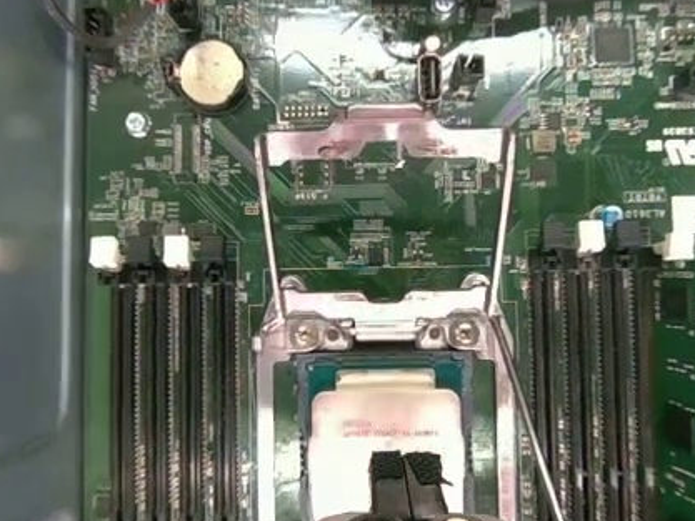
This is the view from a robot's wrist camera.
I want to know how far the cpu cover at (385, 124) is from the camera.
19.4 centimeters

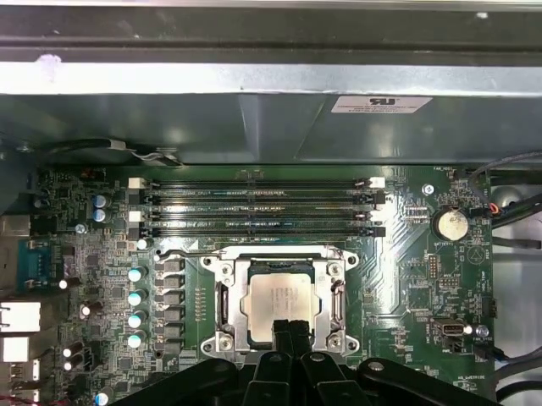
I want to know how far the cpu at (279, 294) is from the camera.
21.1 centimeters

